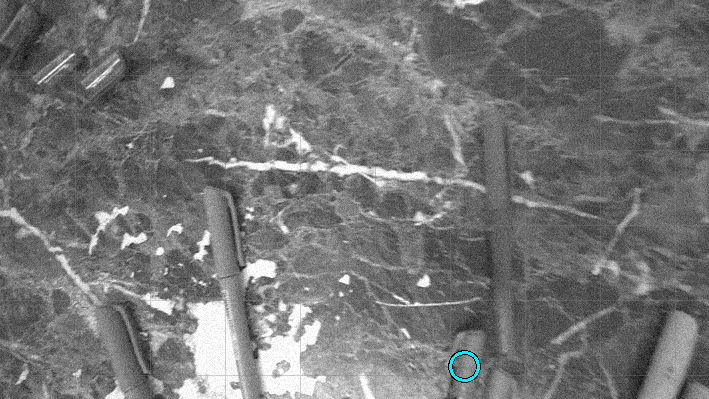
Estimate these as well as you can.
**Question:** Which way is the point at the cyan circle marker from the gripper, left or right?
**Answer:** right

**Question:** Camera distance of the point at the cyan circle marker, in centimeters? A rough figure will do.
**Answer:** approximately 17 cm

